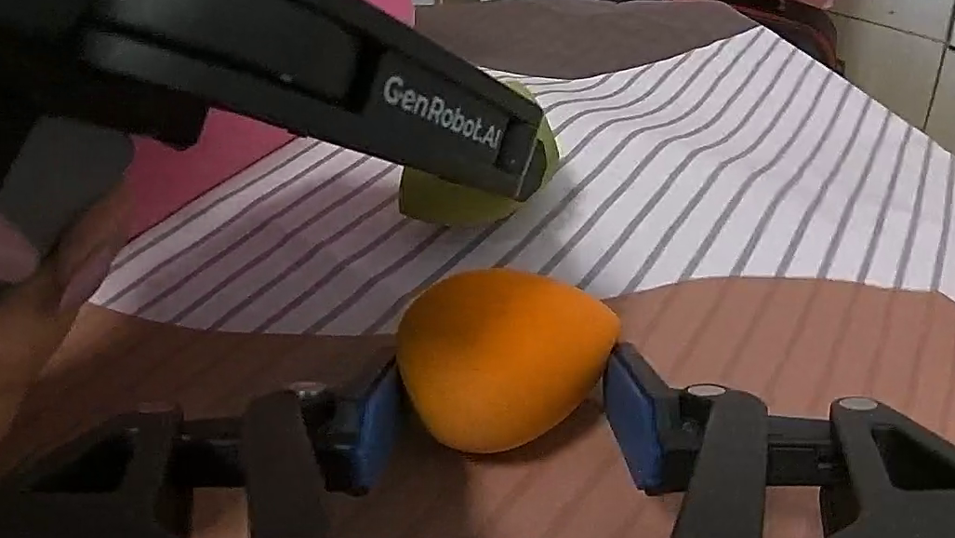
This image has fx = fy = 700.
Question: Let me know the depth of the green soft ball at x=425, y=197. Report lengths in inches.
Answer: 8.0

Question: Could a parallel gripper set to 3 in close around the orange ball at x=502, y=353? (yes/no)
Answer: yes

Question: Depth estimate for the orange ball at x=502, y=353, please. Report lengths in inches.
Answer: 5.0

